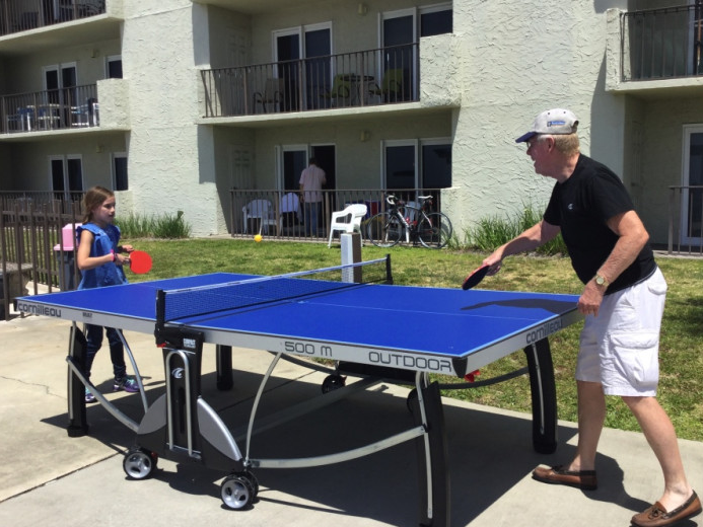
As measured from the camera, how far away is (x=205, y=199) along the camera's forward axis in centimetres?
1918

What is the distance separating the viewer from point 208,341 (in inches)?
155

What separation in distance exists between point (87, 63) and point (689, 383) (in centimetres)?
2194

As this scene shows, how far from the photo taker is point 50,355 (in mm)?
7302

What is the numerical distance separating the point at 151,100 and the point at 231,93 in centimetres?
237

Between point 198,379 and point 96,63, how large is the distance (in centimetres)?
2152

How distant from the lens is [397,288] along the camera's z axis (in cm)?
564

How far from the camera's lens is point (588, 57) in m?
13.4

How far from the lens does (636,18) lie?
13.2m

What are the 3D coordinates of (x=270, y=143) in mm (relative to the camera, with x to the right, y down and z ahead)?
(-2171, -3219, 19868)

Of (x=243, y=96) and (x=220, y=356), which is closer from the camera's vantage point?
(x=220, y=356)

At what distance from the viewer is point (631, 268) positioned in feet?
12.0

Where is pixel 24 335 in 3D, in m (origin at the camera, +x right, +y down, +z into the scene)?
(-3.58, 0.80, 8.18)

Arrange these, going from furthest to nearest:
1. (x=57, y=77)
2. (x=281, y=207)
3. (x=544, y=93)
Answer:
(x=57, y=77)
(x=281, y=207)
(x=544, y=93)

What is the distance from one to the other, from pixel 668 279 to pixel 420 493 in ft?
25.2

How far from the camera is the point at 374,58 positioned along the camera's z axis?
56.8ft

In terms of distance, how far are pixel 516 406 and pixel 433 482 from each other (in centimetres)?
241

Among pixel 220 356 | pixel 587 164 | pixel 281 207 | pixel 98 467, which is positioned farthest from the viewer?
pixel 281 207

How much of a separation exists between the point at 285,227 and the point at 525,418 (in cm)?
1348

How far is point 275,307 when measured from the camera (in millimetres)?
4743

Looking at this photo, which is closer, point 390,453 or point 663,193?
point 390,453

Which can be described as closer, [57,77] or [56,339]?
[56,339]

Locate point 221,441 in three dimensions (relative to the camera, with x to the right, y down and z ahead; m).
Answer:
(-0.69, 0.94, 3.94)
